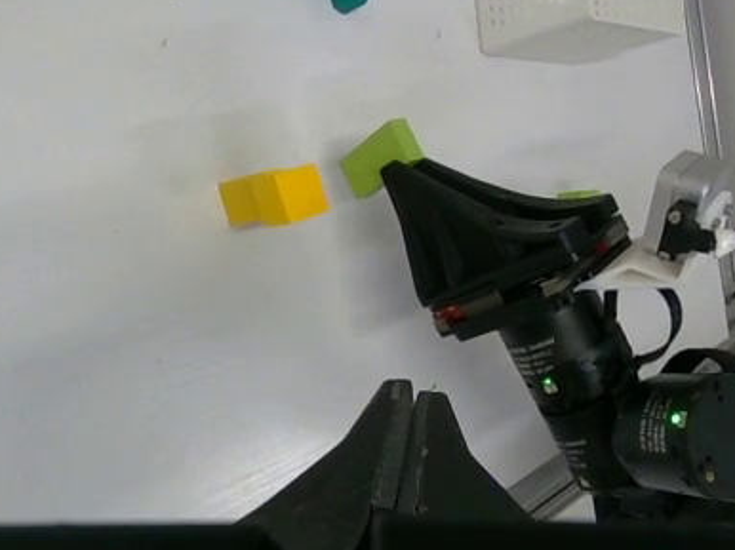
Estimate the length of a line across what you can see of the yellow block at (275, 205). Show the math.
Actual span ≈ 2.5 cm
Edge pixels: (269, 173), (279, 223)
Span in the image = √((279 - 269)² + (223 - 173)²) = 51 px
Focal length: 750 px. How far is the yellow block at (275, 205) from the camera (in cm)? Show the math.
Distance from the camera = focal length · actual span / span in the image = 750 · 2.5 / 51 = 36.8 cm
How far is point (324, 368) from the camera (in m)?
0.467
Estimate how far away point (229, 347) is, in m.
0.424
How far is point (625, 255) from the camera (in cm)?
34.9
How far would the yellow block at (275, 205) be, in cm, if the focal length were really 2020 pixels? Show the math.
Distance from the camera = focal length · actual span / span in the image = 2020 · 2.5 / 51 = 99.0 cm
